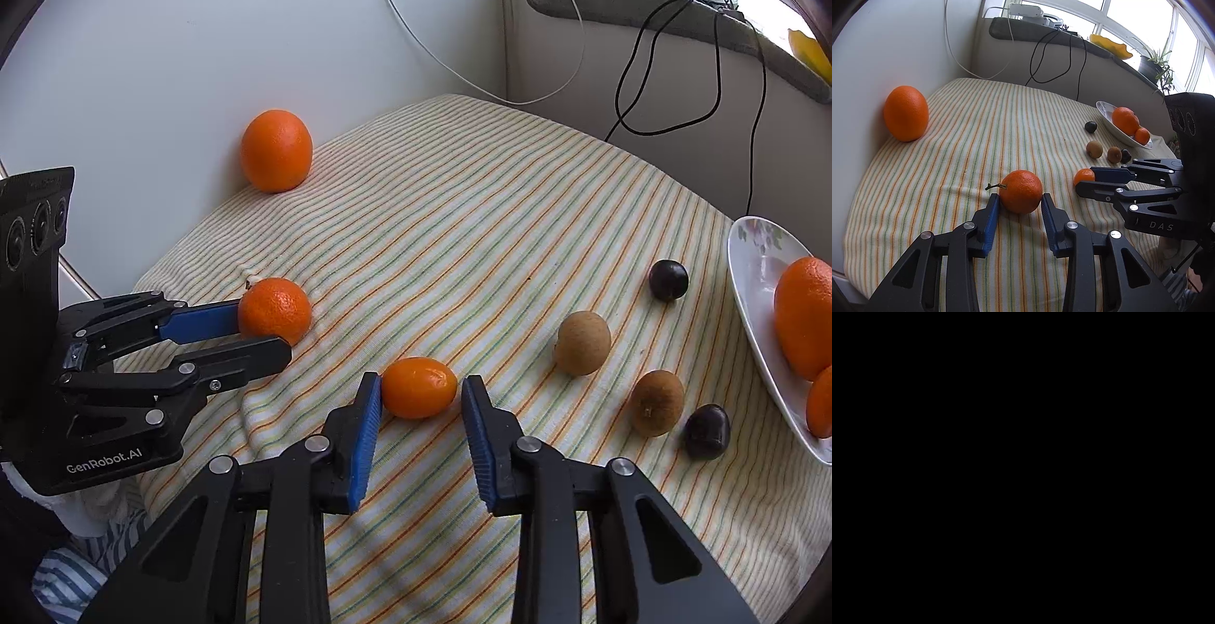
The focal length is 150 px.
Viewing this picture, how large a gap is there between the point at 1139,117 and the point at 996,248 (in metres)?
0.776

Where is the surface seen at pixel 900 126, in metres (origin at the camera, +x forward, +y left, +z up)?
(0.126, 0.140, 0.039)

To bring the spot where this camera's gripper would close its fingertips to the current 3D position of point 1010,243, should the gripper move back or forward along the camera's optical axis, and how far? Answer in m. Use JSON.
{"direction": "back", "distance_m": 0.028}

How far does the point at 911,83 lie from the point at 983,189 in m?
0.211

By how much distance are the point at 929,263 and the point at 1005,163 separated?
12.3cm

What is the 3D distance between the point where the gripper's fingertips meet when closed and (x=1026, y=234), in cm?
3.4

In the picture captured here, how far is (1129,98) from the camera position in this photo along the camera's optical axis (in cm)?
46.4

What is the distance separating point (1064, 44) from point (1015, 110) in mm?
339

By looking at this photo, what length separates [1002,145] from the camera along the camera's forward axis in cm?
17.7

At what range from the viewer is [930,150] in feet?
0.480

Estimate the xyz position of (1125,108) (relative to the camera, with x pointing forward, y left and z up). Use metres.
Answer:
(0.262, -0.244, 0.117)

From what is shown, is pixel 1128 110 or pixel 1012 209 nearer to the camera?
pixel 1012 209

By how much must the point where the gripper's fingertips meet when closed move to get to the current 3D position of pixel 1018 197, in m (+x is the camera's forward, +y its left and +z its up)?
(-0.024, 0.001, 0.007)

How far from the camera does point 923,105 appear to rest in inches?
5.79

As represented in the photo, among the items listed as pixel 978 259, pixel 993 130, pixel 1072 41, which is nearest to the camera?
pixel 978 259

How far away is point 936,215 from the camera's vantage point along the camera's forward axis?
0.101m

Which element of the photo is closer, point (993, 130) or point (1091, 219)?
point (1091, 219)

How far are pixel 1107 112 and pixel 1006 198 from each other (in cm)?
35.6

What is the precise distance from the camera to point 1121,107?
0.888 ft

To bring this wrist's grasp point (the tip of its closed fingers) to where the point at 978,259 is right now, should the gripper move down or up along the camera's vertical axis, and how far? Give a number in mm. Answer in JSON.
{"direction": "down", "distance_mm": 39}

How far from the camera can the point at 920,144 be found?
0.149 meters

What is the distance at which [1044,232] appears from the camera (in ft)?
0.372

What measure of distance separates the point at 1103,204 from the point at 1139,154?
0.221 meters

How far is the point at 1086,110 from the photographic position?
33.0 centimetres

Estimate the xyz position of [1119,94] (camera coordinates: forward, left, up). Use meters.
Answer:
(0.459, -0.404, 0.265)

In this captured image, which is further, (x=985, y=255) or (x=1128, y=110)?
(x=1128, y=110)

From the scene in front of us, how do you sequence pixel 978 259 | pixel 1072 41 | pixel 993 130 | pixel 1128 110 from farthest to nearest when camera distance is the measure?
pixel 1072 41 > pixel 1128 110 > pixel 993 130 > pixel 978 259
